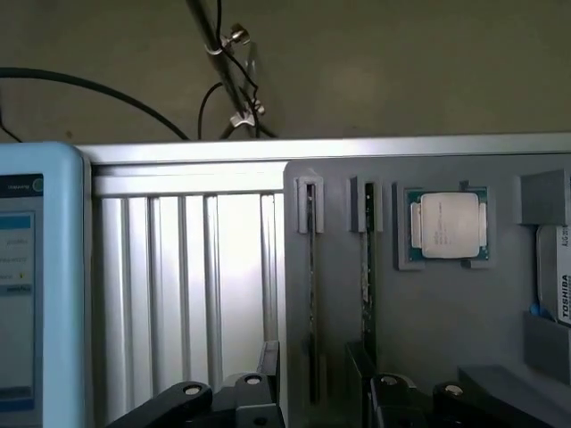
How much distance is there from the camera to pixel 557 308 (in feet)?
0.700

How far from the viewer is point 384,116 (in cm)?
111.2

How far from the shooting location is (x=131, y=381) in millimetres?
245

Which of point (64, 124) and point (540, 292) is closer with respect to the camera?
point (540, 292)

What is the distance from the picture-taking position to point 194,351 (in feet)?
0.808

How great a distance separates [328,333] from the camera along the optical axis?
23.3cm

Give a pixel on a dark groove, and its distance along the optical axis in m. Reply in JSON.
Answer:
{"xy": [312, 361], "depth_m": 0.215}

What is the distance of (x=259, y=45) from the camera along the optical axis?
111.6 cm

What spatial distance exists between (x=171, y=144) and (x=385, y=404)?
213 millimetres

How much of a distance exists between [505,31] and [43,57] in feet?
4.939

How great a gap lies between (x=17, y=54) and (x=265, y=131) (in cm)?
96.4

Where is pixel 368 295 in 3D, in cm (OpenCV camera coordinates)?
(5.3, 4.9, 22.1)

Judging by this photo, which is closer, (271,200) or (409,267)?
(409,267)

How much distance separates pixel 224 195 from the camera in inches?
9.78

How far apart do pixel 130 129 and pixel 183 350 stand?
40.82 inches

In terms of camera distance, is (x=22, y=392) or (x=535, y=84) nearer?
(x=22, y=392)

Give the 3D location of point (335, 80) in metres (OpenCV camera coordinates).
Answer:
(0.163, -0.439, 1.115)

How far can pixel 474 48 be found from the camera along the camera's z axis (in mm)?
1126
